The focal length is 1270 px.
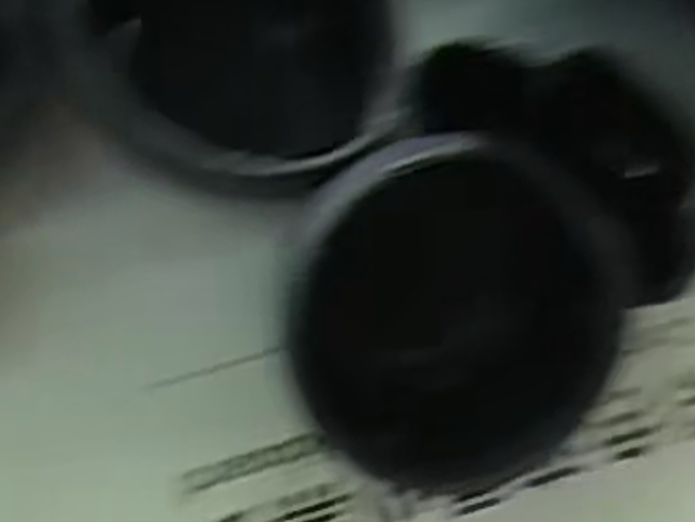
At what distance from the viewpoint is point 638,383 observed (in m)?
0.249

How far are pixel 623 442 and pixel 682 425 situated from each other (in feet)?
0.041

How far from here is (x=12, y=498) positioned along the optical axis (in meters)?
0.235

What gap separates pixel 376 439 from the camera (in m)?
0.216

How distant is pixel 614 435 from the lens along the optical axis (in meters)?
0.246

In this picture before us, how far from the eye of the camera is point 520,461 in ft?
0.730

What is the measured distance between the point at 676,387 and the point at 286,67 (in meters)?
0.098

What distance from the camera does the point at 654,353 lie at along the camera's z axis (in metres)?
0.251

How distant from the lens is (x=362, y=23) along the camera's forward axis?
0.770 ft

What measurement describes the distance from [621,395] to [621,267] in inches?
1.56

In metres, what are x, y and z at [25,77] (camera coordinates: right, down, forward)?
(-0.050, -0.028, 0.206)

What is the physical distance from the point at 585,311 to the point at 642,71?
0.047 meters

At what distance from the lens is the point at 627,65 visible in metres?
0.197

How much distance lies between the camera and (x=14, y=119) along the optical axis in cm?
20.8

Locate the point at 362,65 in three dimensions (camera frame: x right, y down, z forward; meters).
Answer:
(0.003, -0.036, 0.236)

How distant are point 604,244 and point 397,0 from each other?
0.058 metres

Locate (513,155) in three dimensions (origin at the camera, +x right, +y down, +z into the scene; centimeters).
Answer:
(2.8, -1.8, 21.7)

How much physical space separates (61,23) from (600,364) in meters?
0.106
